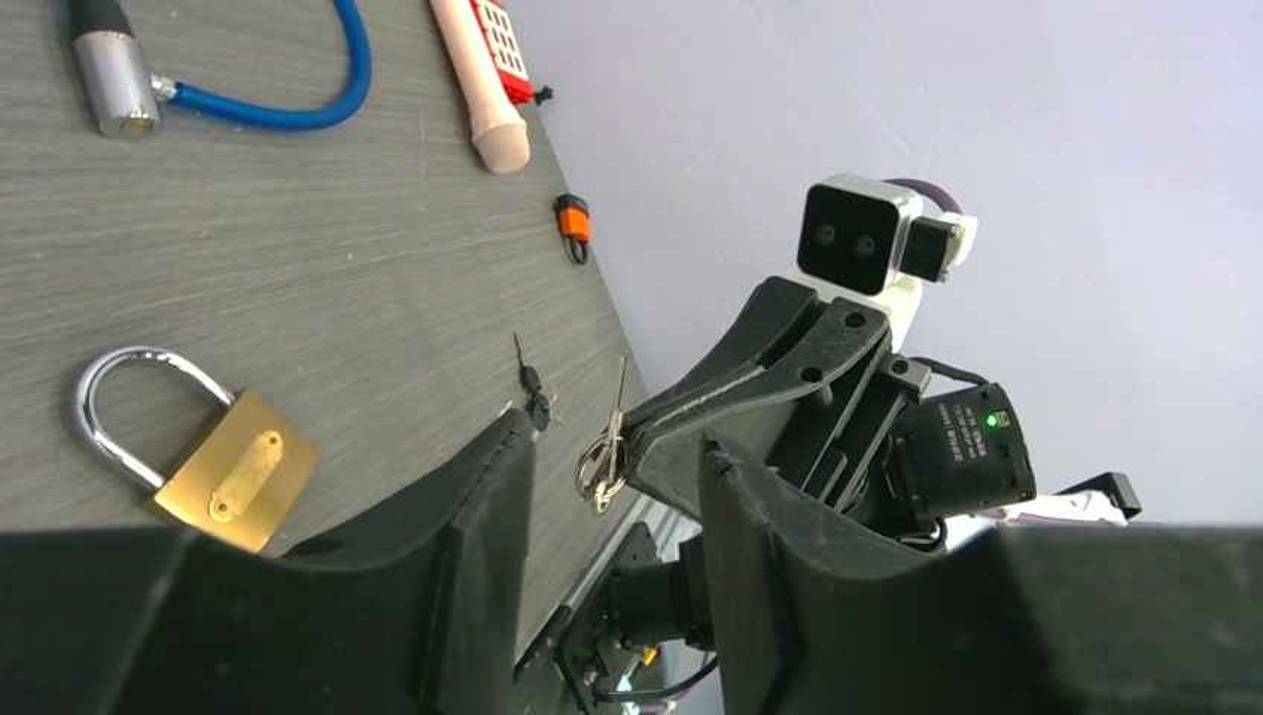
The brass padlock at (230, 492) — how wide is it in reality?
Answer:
It's about 6.1 cm across.
